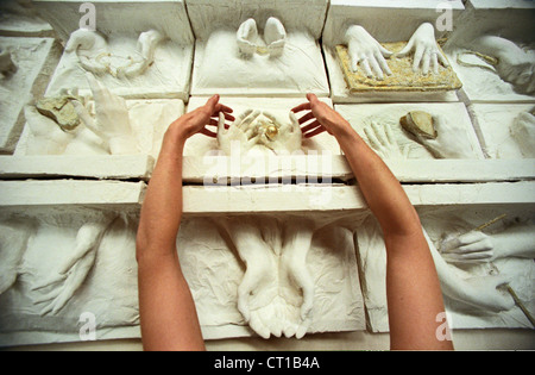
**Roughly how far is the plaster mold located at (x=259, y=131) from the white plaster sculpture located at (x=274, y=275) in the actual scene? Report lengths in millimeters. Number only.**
414

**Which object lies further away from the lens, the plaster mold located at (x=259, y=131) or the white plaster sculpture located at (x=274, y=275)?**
plaster mold

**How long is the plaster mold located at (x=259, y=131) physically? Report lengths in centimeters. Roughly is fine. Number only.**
44

